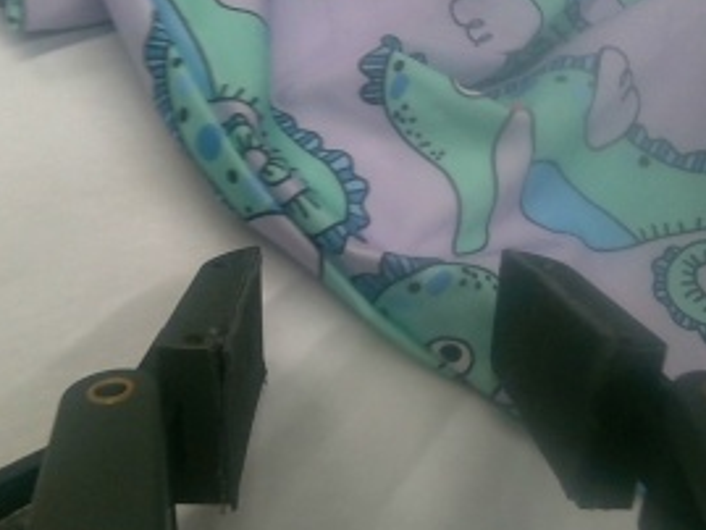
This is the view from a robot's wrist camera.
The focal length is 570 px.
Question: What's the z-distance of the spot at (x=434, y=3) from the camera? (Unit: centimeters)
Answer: 16.3 centimeters.

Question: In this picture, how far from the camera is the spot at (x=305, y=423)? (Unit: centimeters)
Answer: 10.6 centimeters.

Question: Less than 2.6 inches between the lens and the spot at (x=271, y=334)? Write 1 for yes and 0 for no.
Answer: 0

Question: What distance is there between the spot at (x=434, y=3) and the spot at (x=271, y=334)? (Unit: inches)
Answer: 4.2 inches.

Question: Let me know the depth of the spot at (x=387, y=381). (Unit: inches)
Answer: 4.5 inches.

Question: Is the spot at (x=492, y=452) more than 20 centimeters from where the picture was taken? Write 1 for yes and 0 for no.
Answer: 0

